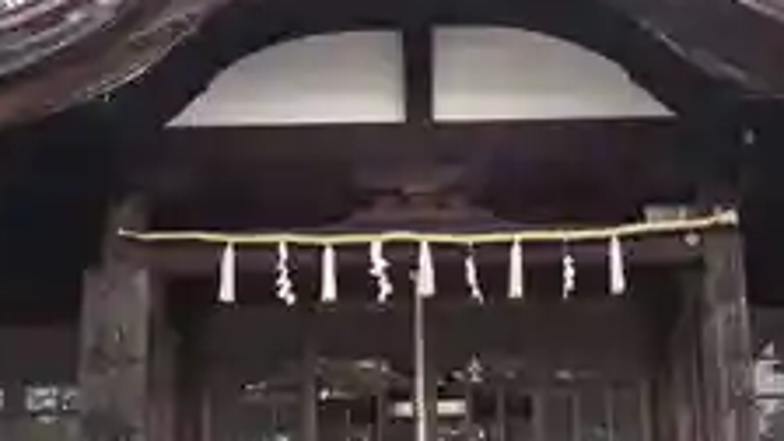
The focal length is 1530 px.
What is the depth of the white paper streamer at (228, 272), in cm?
777.0
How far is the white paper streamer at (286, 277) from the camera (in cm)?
784.4
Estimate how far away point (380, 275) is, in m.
7.97
